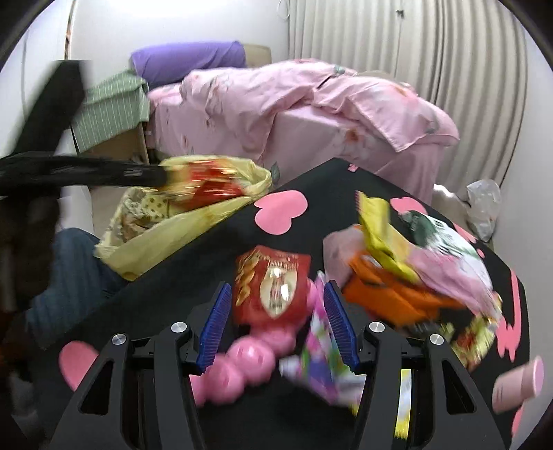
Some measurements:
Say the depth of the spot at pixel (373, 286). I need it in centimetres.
12.3 centimetres
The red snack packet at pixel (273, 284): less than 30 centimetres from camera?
yes
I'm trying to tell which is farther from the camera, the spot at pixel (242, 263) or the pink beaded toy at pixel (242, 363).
the spot at pixel (242, 263)
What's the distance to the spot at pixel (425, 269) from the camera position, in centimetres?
12.4 centimetres
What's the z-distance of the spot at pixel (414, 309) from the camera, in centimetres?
12.2 centimetres
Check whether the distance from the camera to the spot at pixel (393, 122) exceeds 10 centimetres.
yes
